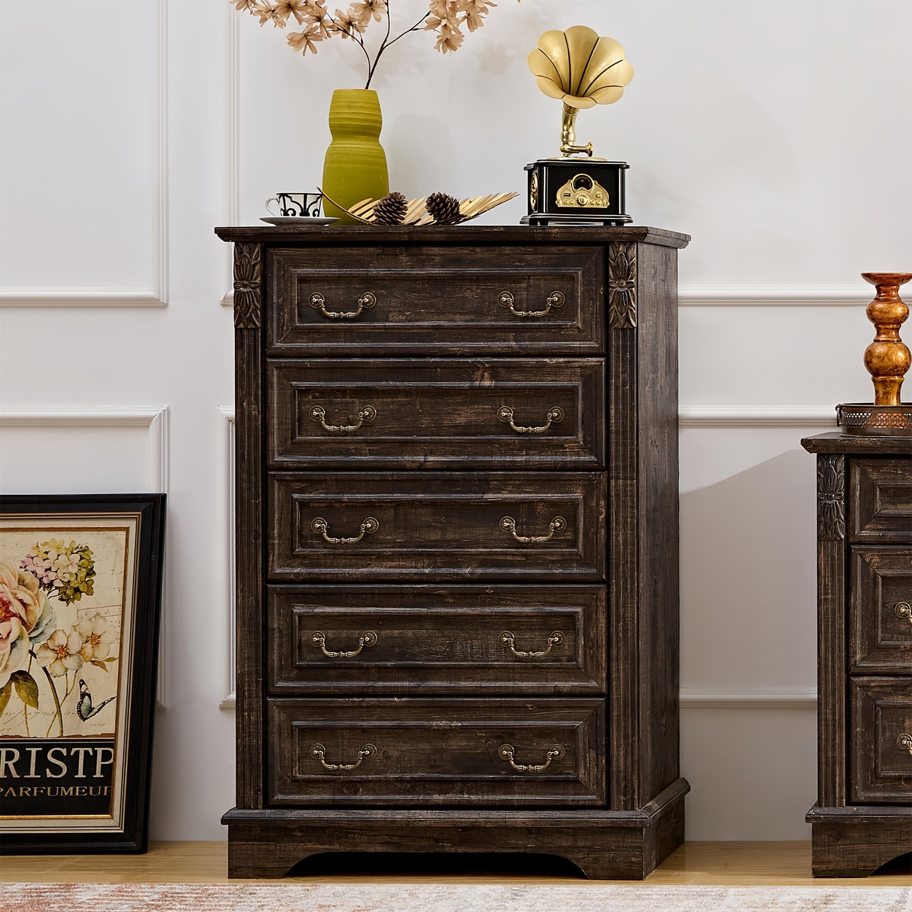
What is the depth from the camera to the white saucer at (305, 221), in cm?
439.5
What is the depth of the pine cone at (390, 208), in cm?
438.3
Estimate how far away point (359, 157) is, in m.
4.766
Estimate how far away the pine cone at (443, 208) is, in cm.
437.5
